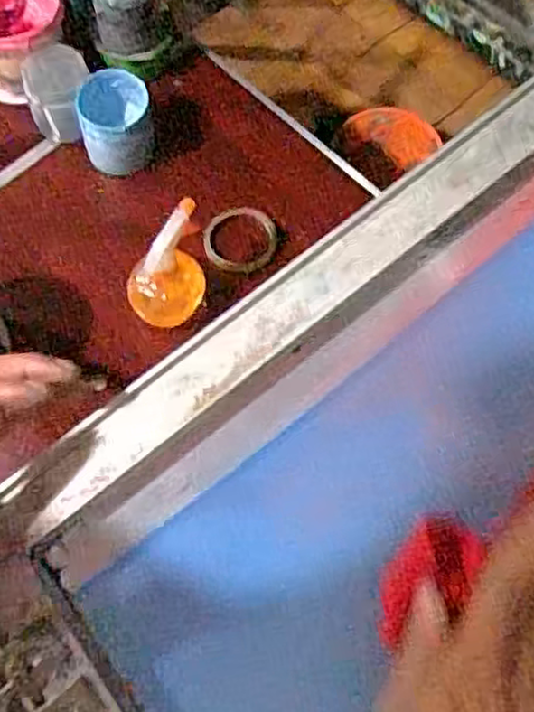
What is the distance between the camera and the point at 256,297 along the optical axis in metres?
0.39

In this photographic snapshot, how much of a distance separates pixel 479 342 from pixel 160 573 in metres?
0.21

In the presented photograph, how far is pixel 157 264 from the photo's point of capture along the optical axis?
0.76 m

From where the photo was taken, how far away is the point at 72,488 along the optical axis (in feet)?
1.18

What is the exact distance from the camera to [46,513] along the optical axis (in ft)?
1.17

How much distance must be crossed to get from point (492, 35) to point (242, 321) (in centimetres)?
75.1

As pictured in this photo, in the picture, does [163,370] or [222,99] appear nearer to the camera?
[163,370]

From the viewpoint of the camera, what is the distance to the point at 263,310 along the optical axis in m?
0.38

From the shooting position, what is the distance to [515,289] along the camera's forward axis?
406 mm

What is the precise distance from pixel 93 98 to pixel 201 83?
174 millimetres

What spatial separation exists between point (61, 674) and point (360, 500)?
0.559 feet

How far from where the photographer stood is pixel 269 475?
393mm

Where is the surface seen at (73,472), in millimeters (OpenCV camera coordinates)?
(-100, 59, 364)

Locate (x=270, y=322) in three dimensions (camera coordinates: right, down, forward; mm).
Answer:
(2, -19, 381)

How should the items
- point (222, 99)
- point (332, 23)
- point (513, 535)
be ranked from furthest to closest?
point (332, 23)
point (222, 99)
point (513, 535)

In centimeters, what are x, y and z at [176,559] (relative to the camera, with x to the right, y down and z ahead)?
(-4.8, 10.7, 38.1)

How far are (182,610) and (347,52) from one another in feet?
5.39

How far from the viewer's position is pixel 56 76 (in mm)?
848

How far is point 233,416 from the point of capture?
1.297ft

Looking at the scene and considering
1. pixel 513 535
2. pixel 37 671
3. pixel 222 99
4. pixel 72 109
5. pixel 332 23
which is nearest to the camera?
pixel 37 671

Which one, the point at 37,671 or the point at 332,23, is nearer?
the point at 37,671

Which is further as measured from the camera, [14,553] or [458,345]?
[458,345]

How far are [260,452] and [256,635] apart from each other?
9.2cm
